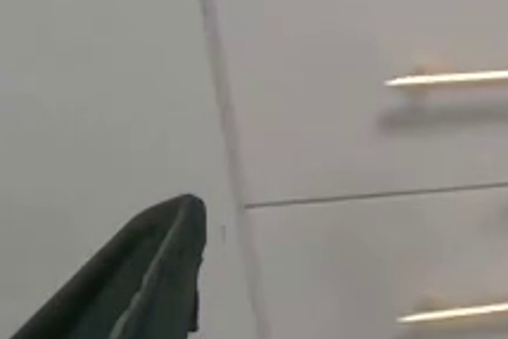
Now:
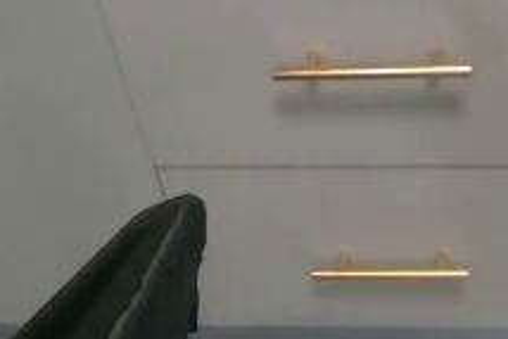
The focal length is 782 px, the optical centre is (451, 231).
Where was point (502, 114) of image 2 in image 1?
out of view
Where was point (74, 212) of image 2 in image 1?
out of view
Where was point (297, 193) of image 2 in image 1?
out of view
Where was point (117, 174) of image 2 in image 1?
out of view
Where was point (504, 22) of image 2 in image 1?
out of view
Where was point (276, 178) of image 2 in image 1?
out of view
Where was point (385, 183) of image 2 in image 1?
out of view
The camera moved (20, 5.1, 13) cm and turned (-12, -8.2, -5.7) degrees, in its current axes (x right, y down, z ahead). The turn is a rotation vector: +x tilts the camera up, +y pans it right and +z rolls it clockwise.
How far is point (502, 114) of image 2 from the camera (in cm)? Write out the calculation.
Match in image 1: out of view, so can't triangulate
Depth by eye ≈ 66.2 cm
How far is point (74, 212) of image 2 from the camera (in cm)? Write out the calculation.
Match in image 1: out of view, so can't triangulate
Depth by eye ≈ 74.5 cm
